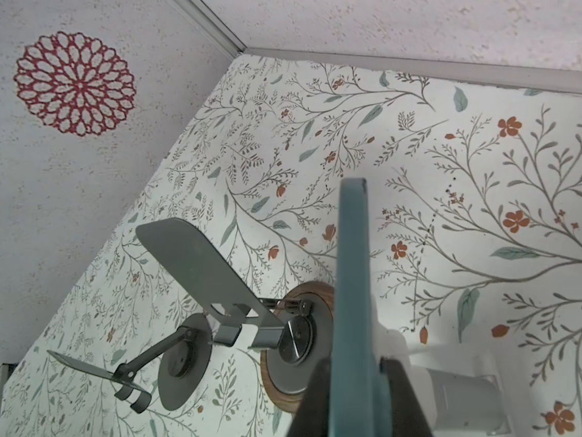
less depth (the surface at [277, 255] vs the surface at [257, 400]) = surface at [257, 400]
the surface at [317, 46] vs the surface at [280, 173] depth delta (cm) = 8.9
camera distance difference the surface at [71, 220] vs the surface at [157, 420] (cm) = 37.1
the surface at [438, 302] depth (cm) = 23.3
